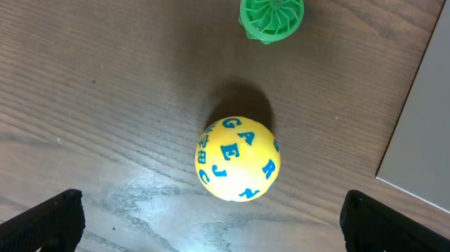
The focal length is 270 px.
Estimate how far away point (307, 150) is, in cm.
24.9
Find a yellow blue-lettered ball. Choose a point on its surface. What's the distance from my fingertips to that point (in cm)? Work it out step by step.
Where the fingertips would meet: at (205, 204), depth ~ 9.5 cm
Yellow blue-lettered ball: at (237, 150), depth ~ 18.4 cm
Forward = object depth - fingertip depth = 18.4 - 9.5 = 8.9 cm
Right of the fingertips ~ 2.0 cm
Down from the fingertips ~ -0.6 cm
Straight-line distance = sqrt(forward**2 + right**2 + down**2) = sqrt(8.9**2 + 2.0**2 + (-0.6)**2) = 9.1 cm
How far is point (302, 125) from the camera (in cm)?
24.7
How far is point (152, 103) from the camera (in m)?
0.243
